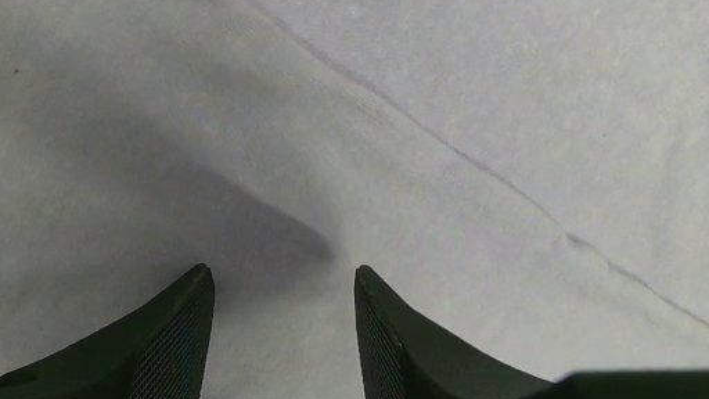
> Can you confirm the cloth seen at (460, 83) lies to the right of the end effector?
Yes
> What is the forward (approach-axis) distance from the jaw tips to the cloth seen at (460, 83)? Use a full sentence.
Measured along the approach axis, the fingertips are short of the cloth seen at (460, 83) by 5 cm.
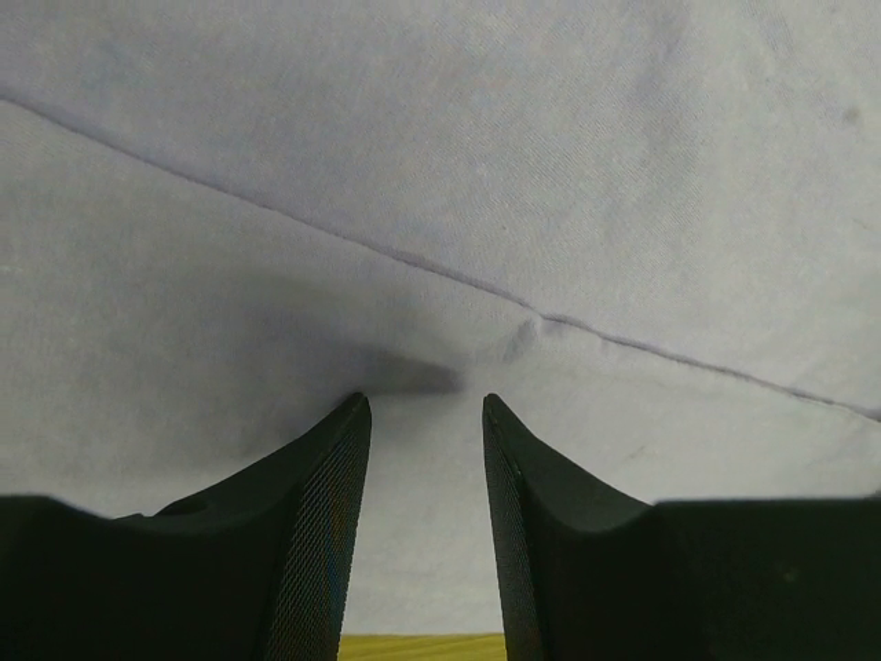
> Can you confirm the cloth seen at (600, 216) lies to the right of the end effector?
Yes
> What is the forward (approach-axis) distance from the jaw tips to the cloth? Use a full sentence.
Measured along the approach axis, the fingertips are short of the cloth by 4 cm.
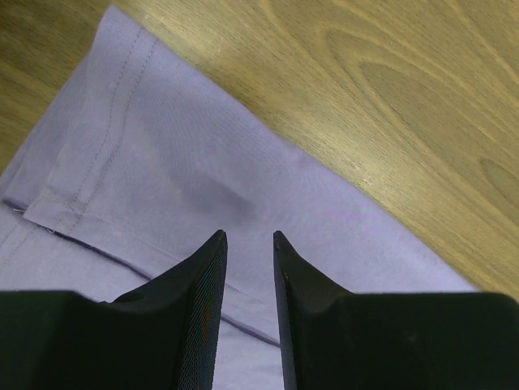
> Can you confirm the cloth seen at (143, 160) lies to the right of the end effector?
No
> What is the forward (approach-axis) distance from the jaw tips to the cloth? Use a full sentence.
Measured along the approach axis, the fingertips are short of the cloth by 3 cm.
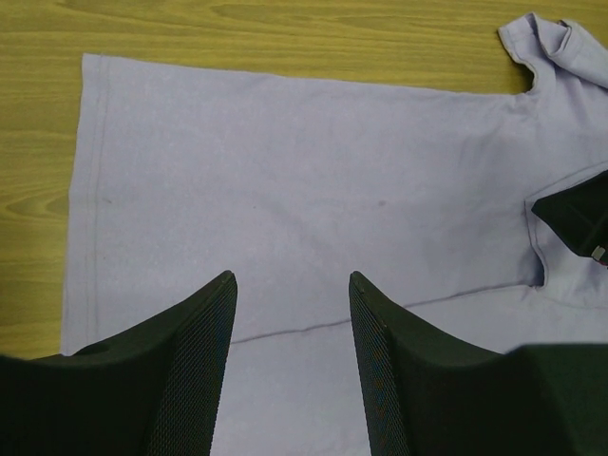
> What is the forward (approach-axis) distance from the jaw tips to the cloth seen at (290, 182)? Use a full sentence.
Measured along the approach axis, the fingertips are short of the cloth by 16 cm.
